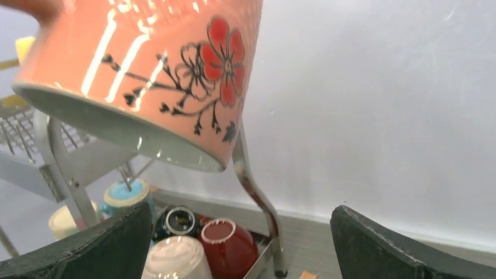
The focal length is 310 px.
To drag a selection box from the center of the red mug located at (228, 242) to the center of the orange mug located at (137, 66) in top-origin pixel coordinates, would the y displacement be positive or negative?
negative
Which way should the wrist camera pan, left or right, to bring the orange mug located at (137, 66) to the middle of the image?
left
